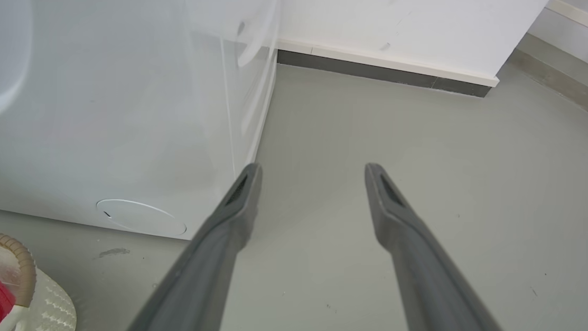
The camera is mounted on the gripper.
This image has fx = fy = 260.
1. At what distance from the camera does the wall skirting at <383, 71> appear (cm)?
78.8
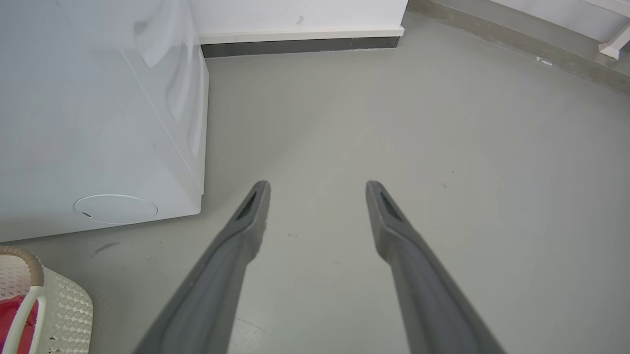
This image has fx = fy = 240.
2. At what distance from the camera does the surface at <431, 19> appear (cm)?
107.8
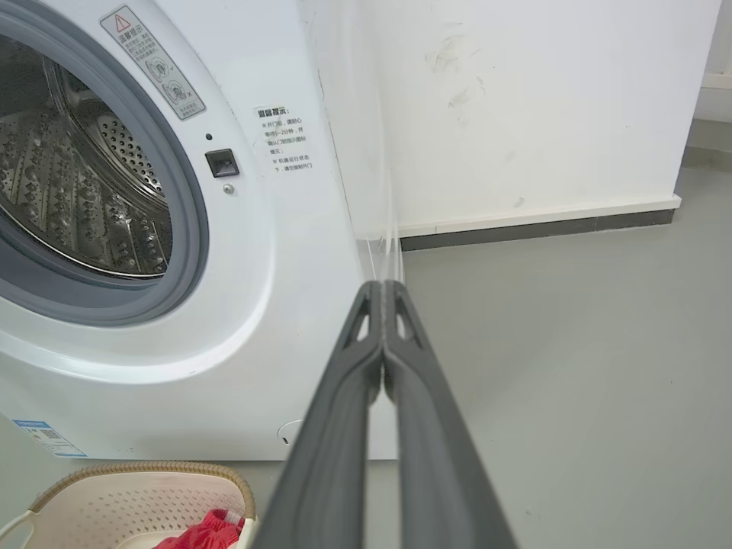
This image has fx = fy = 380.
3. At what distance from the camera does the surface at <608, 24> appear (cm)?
70.1
